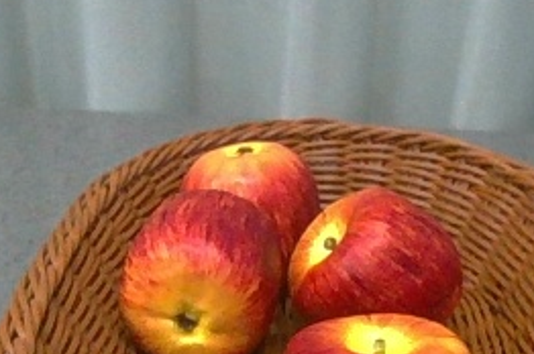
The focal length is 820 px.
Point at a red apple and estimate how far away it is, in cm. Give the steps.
Location: (376, 253)
Endpoints: (294, 252), (459, 255)
Apparent size = √((459 − 294)² + (255 − 252)²) = 165 px
True size ≈ 6.7 cm
Depth = focal length × true size / apparent size = 820 × 6.7 / 165 = 33.3 cm
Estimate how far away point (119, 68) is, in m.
0.66
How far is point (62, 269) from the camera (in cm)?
31.2
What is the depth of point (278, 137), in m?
0.45
